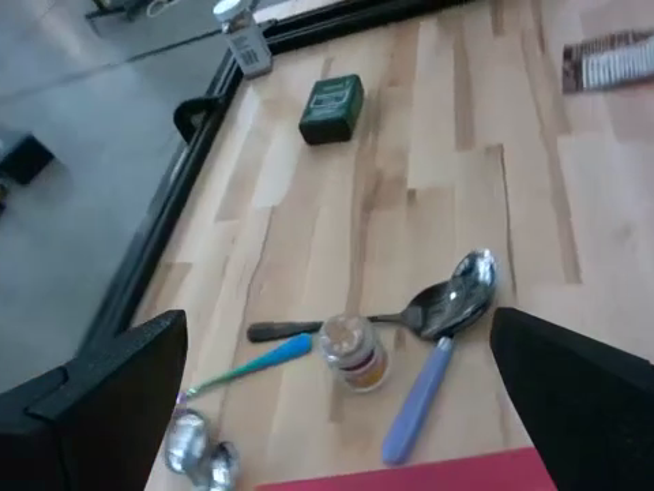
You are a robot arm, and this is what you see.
Q1. Can you tell if the small jar near x=352, y=352 is more than 0.1 metres away from the camera?
A) Yes
B) No
A1. A

Q2. Can you tell if the point at x=390, y=445 is more than 0.53 metres away from the camera?
A) No
B) Yes
A2. A

Q3. Can you tell if the point at x=628, y=128 is more than 0.2 metres away from the camera?
A) No
B) Yes
A3. B

Q4. Can you tell if the point at x=284, y=236 is more than 1 metre away from the camera?
A) Yes
B) No
A4. B

Q5. Can you tell if the point at x=548, y=261 is more than 0.4 metres away from the camera?
A) Yes
B) No
A5. B

Q6. Can you tell if the point at x=547, y=315 is more than 0.8 metres away from the camera?
A) Yes
B) No
A6. B

